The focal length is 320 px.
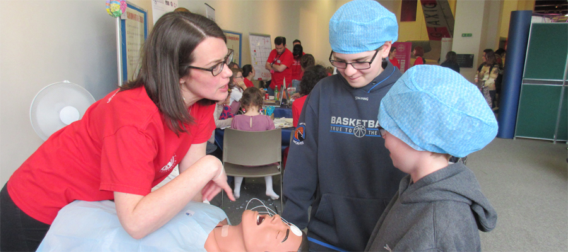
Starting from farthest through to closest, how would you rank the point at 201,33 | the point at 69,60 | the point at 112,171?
the point at 69,60 > the point at 201,33 > the point at 112,171

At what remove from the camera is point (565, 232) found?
285 centimetres

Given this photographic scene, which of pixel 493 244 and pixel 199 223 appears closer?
pixel 199 223

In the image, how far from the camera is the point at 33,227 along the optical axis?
110 cm

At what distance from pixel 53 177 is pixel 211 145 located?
102 inches

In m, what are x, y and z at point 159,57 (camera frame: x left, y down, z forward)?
(0.40, -0.22, 1.01)

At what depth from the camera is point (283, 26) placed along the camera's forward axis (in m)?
8.68

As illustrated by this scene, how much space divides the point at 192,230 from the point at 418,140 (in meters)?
0.77

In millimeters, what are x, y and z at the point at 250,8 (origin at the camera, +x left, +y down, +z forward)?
(731, -2597, 6973)

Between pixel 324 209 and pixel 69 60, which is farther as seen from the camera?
pixel 69 60

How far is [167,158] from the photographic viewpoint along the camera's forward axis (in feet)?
3.70

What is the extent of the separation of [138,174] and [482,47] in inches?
395

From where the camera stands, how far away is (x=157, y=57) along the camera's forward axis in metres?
1.02

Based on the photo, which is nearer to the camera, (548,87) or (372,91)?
(372,91)

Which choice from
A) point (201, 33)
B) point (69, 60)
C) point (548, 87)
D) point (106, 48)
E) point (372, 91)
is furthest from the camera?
point (548, 87)

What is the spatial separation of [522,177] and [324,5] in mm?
8599

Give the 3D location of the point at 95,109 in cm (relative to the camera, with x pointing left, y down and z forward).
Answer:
(62, -6, 105)

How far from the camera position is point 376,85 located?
3.94 feet

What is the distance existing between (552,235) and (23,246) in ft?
12.3

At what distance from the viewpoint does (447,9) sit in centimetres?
1163

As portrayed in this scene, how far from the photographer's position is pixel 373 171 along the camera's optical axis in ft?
3.98

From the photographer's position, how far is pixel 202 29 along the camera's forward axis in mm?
1035

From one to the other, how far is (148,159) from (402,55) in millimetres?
9217
